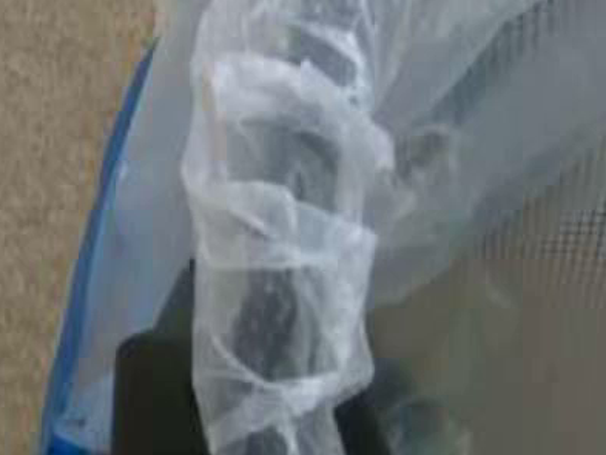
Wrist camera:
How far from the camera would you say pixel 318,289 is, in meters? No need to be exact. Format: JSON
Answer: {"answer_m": 0.10}
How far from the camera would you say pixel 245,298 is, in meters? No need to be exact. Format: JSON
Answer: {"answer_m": 0.10}
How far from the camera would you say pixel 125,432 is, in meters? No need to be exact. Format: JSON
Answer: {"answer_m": 0.12}
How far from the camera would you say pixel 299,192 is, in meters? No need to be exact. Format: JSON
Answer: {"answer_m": 0.10}
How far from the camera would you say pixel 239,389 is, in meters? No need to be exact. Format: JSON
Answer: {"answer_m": 0.10}
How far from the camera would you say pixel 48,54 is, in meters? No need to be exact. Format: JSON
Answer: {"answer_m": 0.35}
